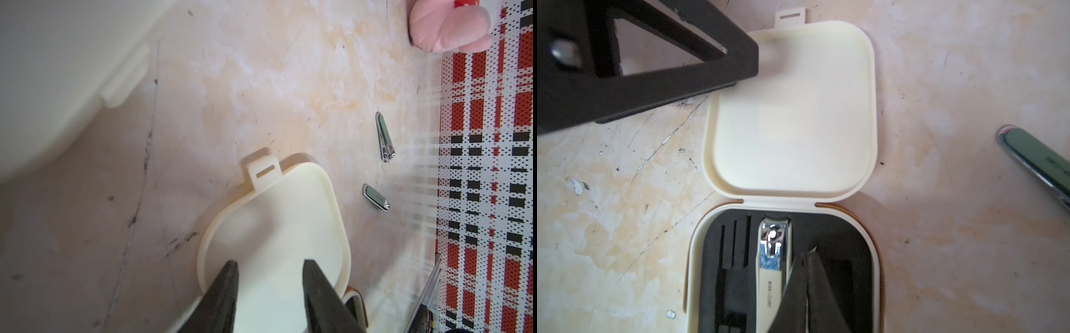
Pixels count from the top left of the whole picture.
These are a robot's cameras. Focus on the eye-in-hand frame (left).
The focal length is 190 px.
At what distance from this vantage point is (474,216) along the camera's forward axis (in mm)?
471

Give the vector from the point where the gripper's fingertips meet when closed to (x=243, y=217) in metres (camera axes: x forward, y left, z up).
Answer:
(0.005, 0.014, 0.024)

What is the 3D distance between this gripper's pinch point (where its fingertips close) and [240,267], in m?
0.016

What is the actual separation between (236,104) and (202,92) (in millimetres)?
18

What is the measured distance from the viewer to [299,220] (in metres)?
0.127

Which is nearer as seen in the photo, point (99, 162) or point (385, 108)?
point (99, 162)

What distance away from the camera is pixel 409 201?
1.012ft

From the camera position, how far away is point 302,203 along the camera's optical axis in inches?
5.05

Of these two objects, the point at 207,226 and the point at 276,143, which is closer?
the point at 207,226

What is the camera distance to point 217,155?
0.093 m

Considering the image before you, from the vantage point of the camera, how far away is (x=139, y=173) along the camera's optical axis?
73 mm

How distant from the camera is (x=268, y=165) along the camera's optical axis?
110mm

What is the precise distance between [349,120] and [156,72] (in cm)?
15.5

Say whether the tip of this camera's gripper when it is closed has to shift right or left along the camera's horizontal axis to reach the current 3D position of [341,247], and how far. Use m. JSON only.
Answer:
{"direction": "right", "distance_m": 0.062}

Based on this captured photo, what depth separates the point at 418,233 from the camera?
0.355 m

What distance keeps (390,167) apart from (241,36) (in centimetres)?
23.6

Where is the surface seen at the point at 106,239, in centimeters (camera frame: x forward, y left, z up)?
(6.7, 5.8, -2.5)

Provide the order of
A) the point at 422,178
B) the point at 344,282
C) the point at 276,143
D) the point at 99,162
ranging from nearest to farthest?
the point at 99,162 → the point at 276,143 → the point at 344,282 → the point at 422,178

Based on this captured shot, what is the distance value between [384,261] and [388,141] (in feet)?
0.497

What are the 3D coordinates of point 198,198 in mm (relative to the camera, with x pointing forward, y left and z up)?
(88, 33, -15)

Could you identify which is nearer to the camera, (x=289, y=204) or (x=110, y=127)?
(x=110, y=127)

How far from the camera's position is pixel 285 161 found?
122 millimetres

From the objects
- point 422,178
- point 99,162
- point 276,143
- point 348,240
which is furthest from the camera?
point 422,178

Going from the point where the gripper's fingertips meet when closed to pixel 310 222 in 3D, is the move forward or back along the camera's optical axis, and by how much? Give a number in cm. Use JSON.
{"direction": "forward", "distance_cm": 3.9}

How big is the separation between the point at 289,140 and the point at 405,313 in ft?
1.291

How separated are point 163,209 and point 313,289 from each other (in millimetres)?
69

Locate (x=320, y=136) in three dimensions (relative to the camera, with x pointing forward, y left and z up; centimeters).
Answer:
(14.5, -4.0, 2.0)
